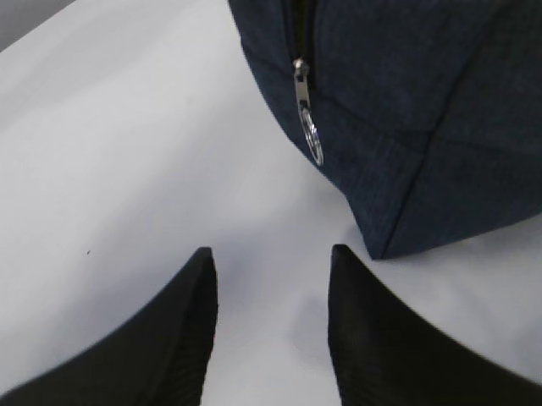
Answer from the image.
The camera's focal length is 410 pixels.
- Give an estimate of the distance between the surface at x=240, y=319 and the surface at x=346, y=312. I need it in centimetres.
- approximately 14.1 cm
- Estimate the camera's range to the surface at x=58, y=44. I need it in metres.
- approximately 0.527 m
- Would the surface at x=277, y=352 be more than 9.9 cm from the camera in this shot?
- yes
